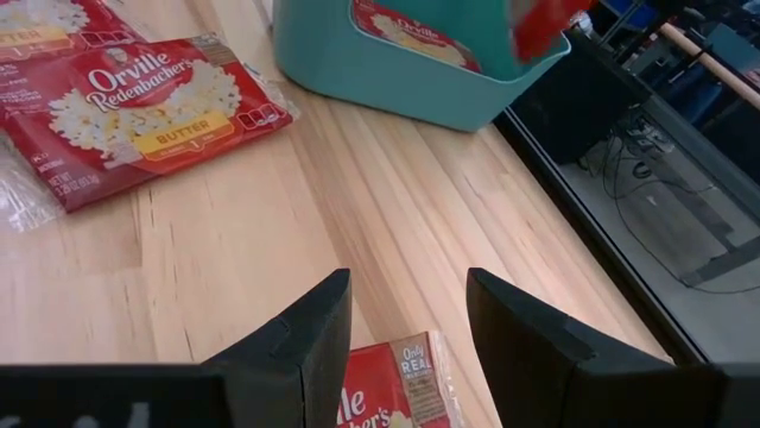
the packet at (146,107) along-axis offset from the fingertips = 15.7 cm
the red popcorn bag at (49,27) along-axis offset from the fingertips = 18.0 cm
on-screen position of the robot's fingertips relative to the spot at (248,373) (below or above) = above
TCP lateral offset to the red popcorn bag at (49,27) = left: 22.5 cm
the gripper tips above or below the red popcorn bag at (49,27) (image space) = below
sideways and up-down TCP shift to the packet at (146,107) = left: 15.9 cm / up: 3.4 cm
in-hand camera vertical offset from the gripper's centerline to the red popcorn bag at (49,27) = up: 8.2 cm
